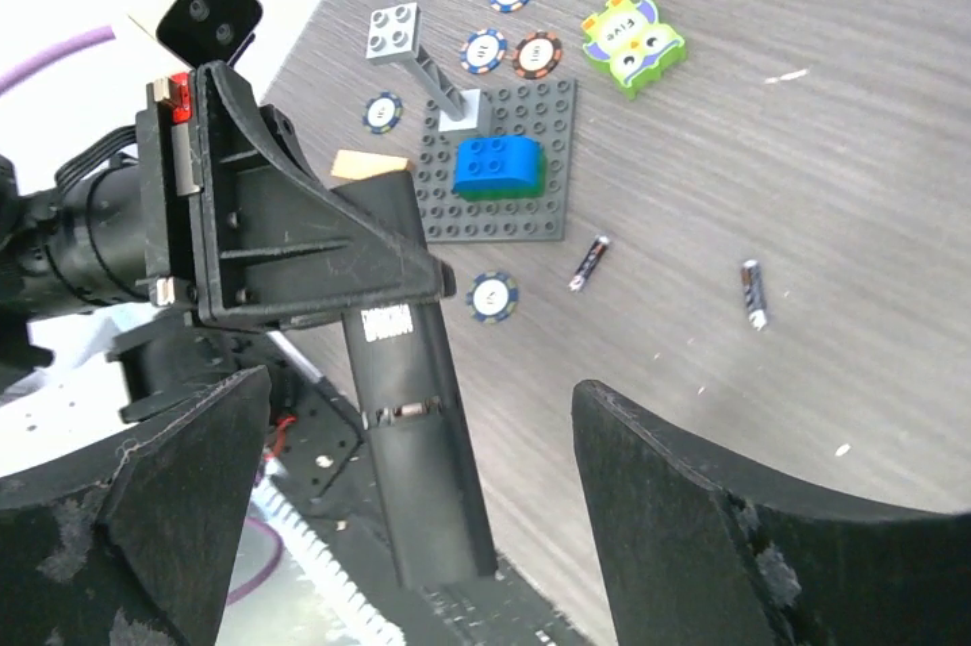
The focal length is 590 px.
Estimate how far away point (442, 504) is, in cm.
21.2
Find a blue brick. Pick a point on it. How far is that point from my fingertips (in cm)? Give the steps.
Where the fingertips would meet: at (417, 390), depth ≈ 14.9 cm
Blue brick: at (498, 164), depth ≈ 40.6 cm
Forward = object depth - fingertip depth = 40.6 - 14.9 = 25.7 cm
Right of the fingertips ≈ 5.1 cm
Down from the fingertips ≈ -12.8 cm
Total distance = √(forward² + right² + down²) = √(25.7² + 5.1² + (-12.8)²) = 29.2 cm
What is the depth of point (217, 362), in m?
0.410
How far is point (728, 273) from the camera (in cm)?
37.6
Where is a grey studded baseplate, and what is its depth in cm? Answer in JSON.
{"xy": [522, 214], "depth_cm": 43.8}
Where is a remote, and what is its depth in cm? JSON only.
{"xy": [421, 457], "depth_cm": 21.4}
